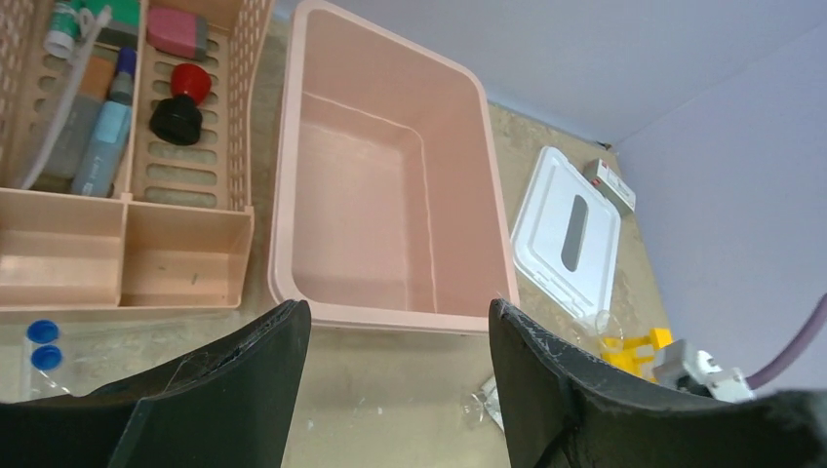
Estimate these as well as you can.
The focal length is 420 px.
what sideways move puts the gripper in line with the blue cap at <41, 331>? Left: 20.7 centimeters
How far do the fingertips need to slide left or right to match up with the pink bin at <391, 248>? Left: 2.5 centimeters
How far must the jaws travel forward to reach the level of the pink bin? Around 24.1 centimeters
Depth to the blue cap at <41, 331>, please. Around 23.5 centimeters
